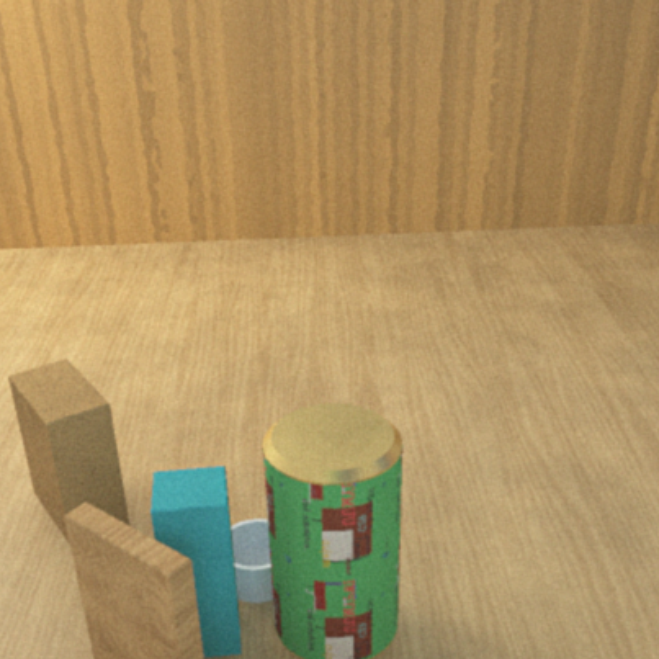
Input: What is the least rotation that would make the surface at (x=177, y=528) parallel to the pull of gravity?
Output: roughly 0 degrees
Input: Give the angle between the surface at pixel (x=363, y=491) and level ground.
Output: roughly 90 degrees
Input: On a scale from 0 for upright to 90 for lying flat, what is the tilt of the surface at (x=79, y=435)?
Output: roughly 0 degrees
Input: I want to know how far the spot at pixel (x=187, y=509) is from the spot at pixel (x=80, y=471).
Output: roughly 133 millimetres
